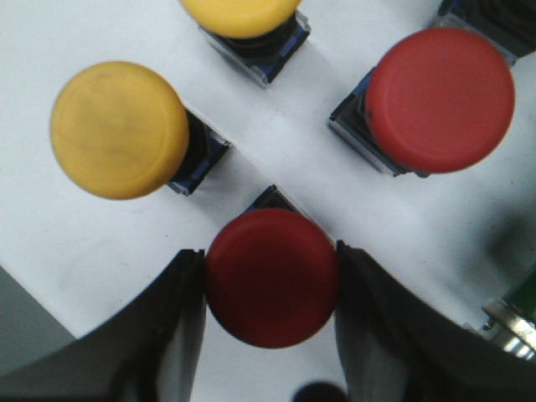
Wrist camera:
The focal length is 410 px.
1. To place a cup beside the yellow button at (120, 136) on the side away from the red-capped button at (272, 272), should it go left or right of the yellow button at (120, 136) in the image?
left
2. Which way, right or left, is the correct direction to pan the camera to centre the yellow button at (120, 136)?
left
